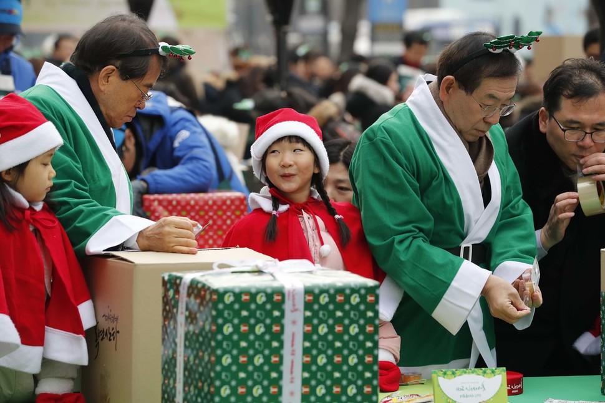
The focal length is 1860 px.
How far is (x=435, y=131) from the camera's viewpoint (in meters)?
6.53

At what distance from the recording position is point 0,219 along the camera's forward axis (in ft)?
17.1

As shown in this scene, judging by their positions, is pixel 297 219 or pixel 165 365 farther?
pixel 297 219

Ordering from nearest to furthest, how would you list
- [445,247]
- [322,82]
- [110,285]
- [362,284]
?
[362,284], [110,285], [445,247], [322,82]

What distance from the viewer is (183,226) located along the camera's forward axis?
222 inches

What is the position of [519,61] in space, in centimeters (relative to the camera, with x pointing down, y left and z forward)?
(-49, -76, 650)

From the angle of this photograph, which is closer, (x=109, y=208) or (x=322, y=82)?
(x=109, y=208)

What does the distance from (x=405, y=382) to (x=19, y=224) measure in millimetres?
1716

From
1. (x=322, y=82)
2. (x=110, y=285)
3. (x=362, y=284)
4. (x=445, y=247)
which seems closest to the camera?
(x=362, y=284)

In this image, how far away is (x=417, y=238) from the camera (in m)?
6.31

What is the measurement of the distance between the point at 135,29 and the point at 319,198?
106 centimetres

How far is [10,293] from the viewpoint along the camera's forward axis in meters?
5.19

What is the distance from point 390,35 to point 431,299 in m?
31.2

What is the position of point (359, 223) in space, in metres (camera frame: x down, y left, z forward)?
(0.08, -0.20, 6.66)

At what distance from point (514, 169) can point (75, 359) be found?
7.32 feet

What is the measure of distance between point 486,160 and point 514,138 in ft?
3.26

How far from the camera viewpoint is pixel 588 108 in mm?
7074

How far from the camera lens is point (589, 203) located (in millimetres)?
6953

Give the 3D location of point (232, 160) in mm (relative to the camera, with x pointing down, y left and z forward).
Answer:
(-263, 451, 11977)

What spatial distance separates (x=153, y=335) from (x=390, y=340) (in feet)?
4.39

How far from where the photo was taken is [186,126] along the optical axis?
34.0 feet

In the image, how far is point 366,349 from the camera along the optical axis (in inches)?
181

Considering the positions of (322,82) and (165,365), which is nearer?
(165,365)
